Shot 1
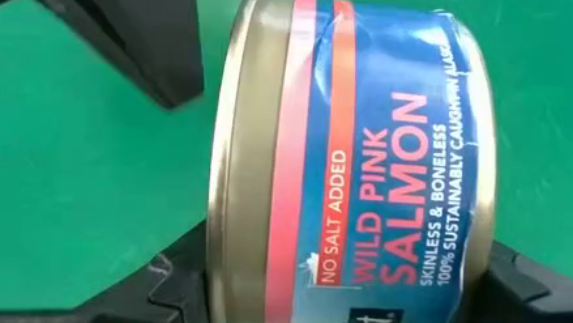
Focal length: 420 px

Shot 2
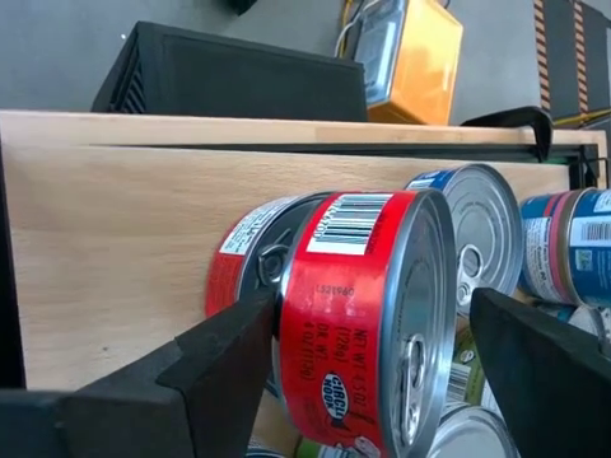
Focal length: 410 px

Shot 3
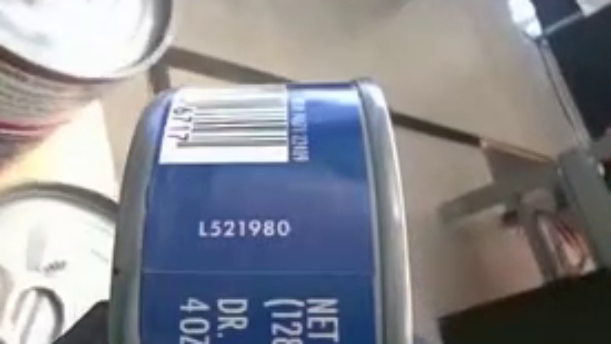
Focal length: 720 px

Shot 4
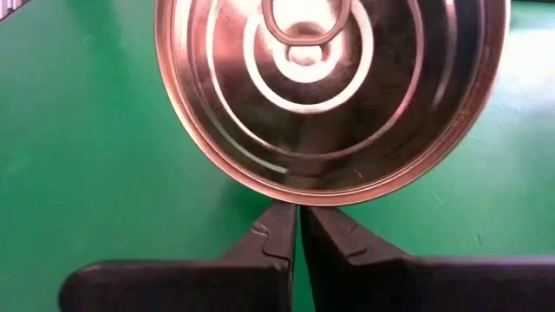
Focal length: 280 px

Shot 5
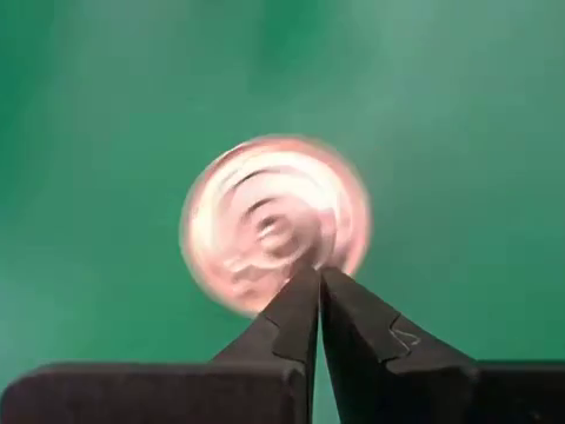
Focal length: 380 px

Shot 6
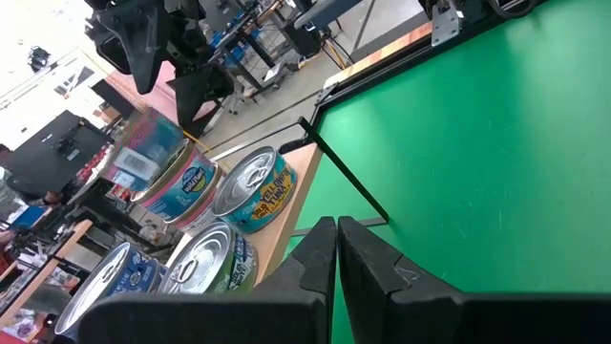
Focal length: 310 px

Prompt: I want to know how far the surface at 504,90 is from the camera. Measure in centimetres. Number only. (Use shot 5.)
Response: 22.6

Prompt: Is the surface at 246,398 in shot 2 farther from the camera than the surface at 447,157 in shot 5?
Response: no

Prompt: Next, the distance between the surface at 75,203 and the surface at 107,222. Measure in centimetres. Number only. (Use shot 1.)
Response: 2.1

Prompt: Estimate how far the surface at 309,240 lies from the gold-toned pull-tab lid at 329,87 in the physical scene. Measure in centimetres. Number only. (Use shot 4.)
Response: 5.9

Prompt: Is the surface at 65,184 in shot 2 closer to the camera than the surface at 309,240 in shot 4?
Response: no

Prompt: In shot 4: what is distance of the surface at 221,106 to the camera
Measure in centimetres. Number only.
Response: 10.6

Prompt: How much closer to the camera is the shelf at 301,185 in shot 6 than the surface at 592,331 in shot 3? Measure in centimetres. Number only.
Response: 193.7

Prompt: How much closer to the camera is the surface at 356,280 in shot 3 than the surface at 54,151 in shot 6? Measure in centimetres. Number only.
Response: 253.0

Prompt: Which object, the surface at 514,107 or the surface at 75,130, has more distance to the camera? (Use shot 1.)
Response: surface at 75,130

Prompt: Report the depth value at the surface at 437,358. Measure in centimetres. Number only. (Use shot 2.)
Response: 13.4

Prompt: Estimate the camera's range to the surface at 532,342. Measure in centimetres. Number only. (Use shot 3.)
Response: 231.8

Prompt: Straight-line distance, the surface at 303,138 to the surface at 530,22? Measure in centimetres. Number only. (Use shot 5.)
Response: 15.3

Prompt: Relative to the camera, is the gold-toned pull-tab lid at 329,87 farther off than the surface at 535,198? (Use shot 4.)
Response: no

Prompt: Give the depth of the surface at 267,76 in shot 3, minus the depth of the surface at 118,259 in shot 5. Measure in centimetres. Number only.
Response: 214.2

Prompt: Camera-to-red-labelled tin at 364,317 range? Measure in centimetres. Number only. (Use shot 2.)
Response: 9.4

